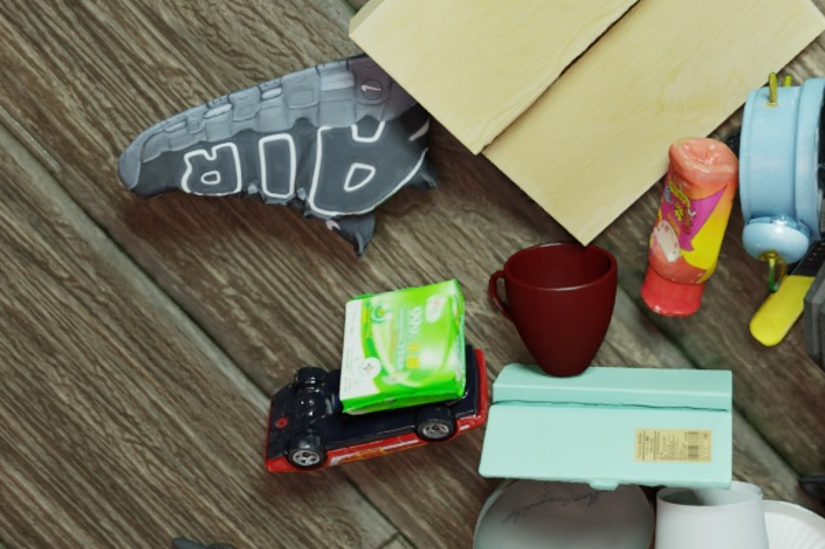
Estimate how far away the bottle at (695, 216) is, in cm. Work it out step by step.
Opposite edges: (709, 137), (669, 317)
Real size across the view ≈ 13.8 cm
Size in pixels = √((709 - 669)² + (317 - 137)²) = 184 px
Focal length ≈ 1260 px
Depth = focal length × real size / size in pixels = 1260 × 13.8 / 184 = 94.5 cm
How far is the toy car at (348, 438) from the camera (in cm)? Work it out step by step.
Opposite edges: (266, 424), (490, 395)
Real size across the view ≈ 18.1 cm
Size in pixels = √((490 - 266)² + (424 - 395)²) = 226 px
Depth = focal length × real size / size in pixels = 1260 × 18.1 / 226 = 100.9 cm
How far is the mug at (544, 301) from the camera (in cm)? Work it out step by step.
Opposite edges: (556, 242), (556, 377)
Real size across the view ≈ 10.5 cm
Size in pixels = 377 - 242 = 135 px
Depth = focal length × real size / size in pixels = 1260 × 10.5 / 135 = 98.0 cm
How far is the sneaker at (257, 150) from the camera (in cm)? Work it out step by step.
Opposite edges: (172, 116), (432, 187)
Real size across the view ≈ 20.8 cm
Size in pixels = √((432 - 172)² + (187 - 116)²) = 270 px
Depth = focal length × real size / size in pixels = 1260 × 20.8 / 270 = 97.1 cm
